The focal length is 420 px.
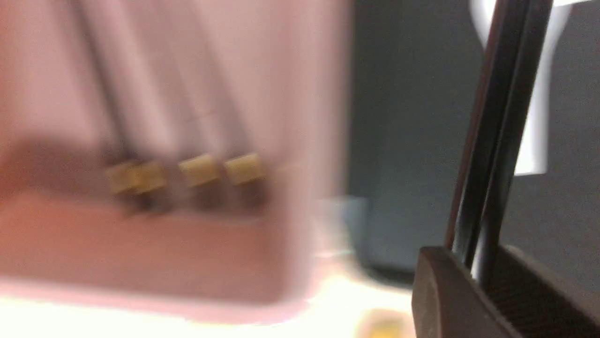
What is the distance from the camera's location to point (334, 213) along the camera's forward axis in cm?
32.6

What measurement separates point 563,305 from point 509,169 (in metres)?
0.04

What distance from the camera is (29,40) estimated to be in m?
0.29

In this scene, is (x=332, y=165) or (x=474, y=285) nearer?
(x=474, y=285)

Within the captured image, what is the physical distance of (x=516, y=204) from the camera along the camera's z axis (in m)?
0.34

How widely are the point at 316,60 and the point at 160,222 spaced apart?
0.16 meters

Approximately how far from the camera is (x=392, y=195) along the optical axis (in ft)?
1.07

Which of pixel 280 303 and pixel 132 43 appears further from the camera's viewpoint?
pixel 132 43

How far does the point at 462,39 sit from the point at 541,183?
0.13 metres

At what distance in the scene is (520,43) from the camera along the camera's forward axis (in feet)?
0.32

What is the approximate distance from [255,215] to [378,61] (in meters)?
0.15

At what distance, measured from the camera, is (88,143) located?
11.92 inches

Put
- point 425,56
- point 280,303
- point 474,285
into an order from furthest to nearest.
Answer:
point 425,56 → point 280,303 → point 474,285

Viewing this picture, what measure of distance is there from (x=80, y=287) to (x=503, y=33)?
0.23 meters

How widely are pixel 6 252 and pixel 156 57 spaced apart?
6.07 inches

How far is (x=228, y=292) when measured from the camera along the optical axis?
9.74 inches

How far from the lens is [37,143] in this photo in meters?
0.30

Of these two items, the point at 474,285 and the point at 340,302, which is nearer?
the point at 474,285

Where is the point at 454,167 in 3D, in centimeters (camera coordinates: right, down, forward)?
(11.8, -0.5, 32.9)

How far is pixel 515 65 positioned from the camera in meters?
0.10

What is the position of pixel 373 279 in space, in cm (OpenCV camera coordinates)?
(5.6, 8.3, 33.5)

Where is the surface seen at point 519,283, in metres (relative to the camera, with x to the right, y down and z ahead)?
(0.050, 0.025, 0.099)

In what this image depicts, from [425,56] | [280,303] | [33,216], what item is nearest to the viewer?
[280,303]
